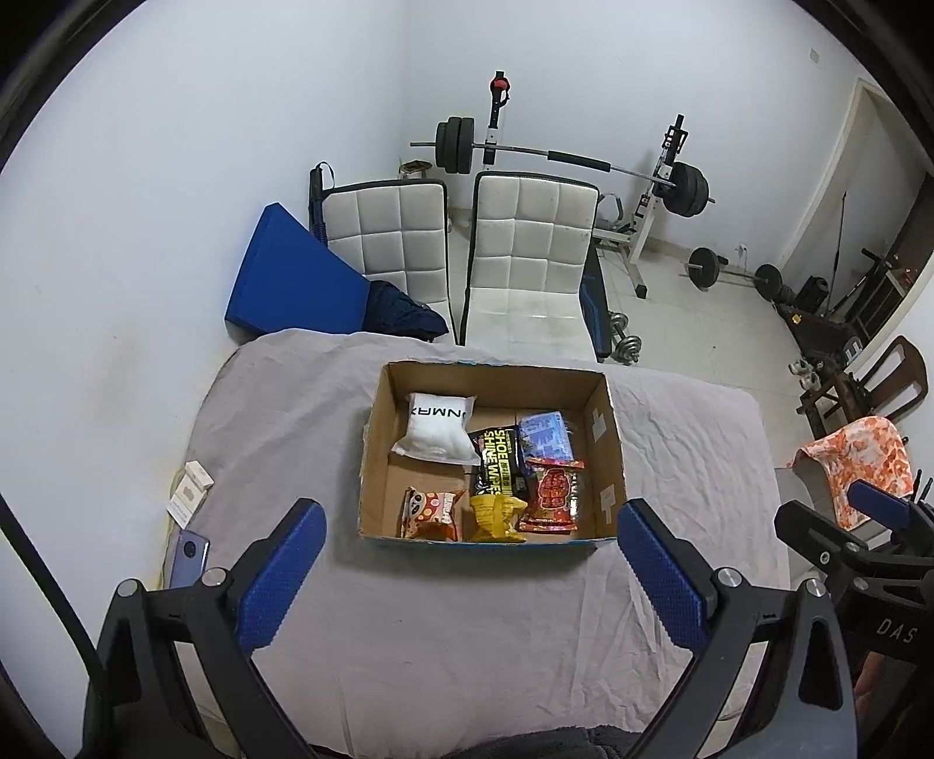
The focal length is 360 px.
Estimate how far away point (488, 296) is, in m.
1.205
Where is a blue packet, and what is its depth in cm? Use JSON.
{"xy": [544, 435], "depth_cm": 54.3}
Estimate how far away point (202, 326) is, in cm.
53.1
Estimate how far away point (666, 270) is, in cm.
214.7
